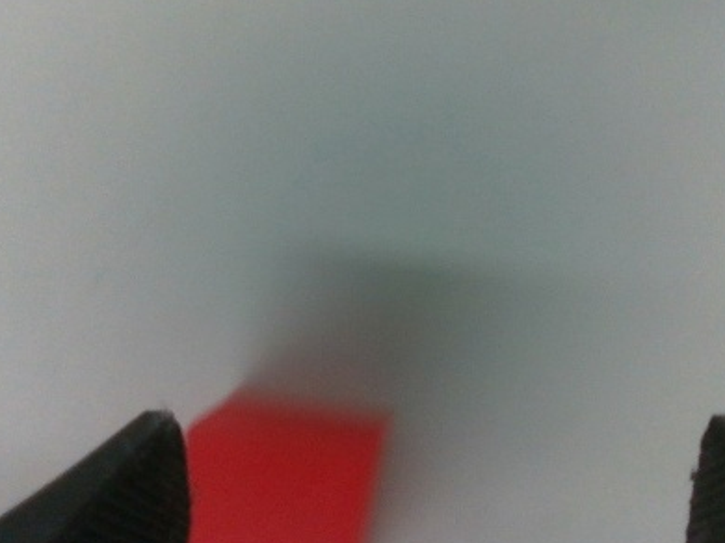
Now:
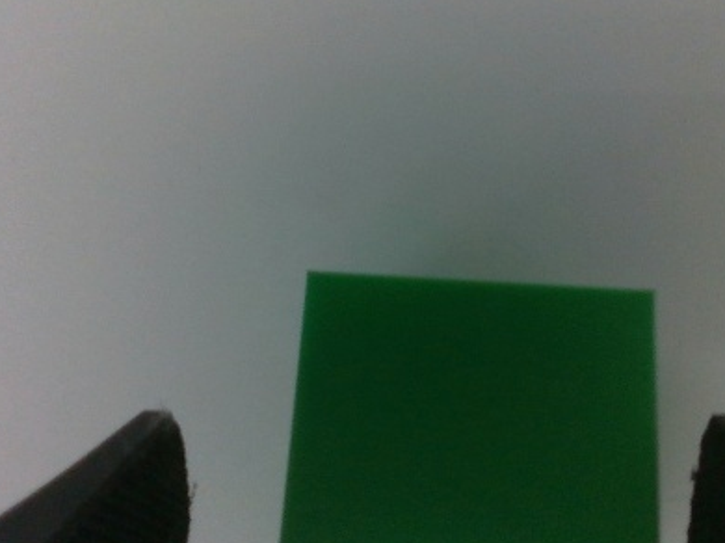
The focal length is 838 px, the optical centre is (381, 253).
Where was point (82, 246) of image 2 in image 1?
out of view
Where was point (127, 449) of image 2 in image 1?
on the gripper
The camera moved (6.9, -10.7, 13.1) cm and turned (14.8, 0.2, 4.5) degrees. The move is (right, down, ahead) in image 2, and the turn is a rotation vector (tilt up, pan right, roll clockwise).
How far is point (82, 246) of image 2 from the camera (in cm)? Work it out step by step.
Match in image 1: out of view, so can't triangulate
Estimated depth ~ 17.4 cm
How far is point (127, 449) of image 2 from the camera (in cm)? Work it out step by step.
Match in image 1: it moves with the camera, so can't triangulate
Estimated depth ~ 10.0 cm
